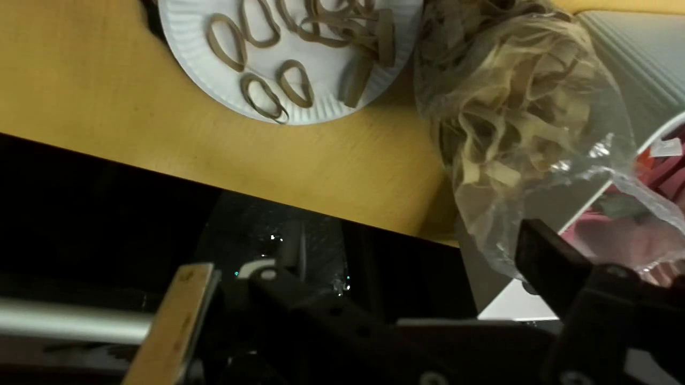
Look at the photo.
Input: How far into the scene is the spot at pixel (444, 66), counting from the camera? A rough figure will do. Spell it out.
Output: Thirty centimetres.
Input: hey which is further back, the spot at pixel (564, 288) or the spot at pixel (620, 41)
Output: The spot at pixel (620, 41).
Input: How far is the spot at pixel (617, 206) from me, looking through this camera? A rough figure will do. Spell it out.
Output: Fifty-two centimetres.
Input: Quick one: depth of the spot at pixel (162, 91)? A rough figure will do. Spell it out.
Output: Forty centimetres.
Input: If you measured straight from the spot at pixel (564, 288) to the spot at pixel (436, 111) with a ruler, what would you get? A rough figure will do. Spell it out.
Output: Twenty centimetres.
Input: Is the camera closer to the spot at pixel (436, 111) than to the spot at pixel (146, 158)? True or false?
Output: True.
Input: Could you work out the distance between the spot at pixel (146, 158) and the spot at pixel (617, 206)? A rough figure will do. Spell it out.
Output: Sixty-one centimetres.
